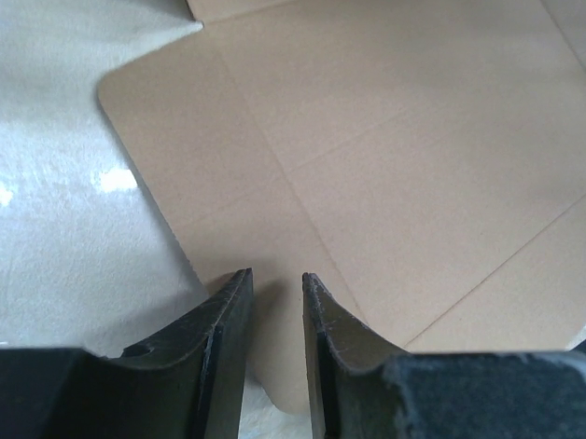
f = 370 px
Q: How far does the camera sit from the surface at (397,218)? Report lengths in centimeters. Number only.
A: 19.4
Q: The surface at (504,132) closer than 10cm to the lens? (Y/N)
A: N.
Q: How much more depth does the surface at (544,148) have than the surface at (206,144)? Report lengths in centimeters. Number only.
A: 8.1
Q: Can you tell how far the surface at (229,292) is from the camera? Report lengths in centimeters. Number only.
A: 11.8
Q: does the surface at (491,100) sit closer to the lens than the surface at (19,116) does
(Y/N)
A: N.
